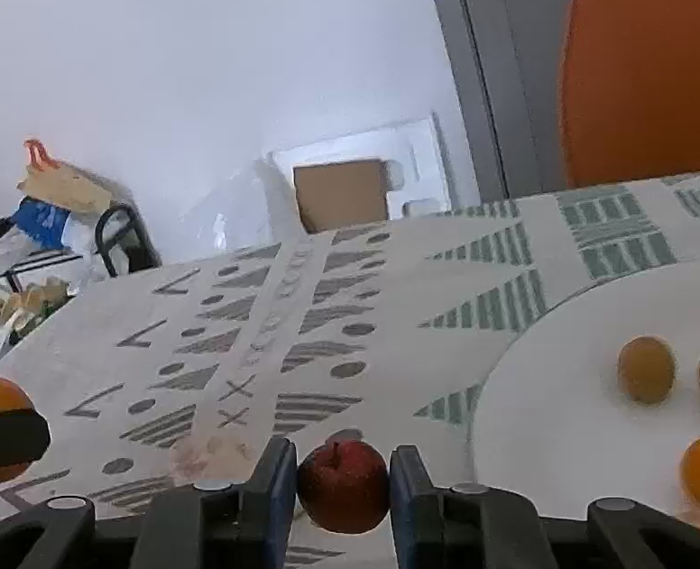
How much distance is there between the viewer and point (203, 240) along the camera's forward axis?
1.787m

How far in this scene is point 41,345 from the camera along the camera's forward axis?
1.712 feet

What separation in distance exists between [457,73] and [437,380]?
1421mm

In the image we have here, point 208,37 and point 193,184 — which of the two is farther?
point 193,184

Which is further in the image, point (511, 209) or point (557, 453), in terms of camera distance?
point (511, 209)

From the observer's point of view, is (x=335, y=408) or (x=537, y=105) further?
(x=537, y=105)

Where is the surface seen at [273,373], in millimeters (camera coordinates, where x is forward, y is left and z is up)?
(366, 42, -49)

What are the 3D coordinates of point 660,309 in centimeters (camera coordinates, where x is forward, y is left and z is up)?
(28.2, -14.1, -1.1)

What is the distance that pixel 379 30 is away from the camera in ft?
5.242

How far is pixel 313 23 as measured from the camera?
5.311ft

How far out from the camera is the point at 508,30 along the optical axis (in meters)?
1.531

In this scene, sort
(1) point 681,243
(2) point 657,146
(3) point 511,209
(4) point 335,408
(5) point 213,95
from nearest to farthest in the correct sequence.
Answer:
(4) point 335,408 < (1) point 681,243 < (3) point 511,209 < (2) point 657,146 < (5) point 213,95

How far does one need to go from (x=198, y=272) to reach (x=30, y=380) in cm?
16.9

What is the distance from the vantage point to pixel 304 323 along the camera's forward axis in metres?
0.420

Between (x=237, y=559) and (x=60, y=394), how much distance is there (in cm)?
38.7

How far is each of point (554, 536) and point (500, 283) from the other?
0.318 meters

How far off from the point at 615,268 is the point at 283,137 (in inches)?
58.89

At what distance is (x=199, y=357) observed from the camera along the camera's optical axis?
0.418m

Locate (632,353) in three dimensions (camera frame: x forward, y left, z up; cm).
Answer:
(26.6, -11.9, -2.9)

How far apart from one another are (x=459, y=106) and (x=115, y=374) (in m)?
1.392

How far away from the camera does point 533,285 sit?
1.254ft

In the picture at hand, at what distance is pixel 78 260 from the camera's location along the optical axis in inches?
72.03

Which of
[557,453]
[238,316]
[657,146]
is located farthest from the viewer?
[657,146]
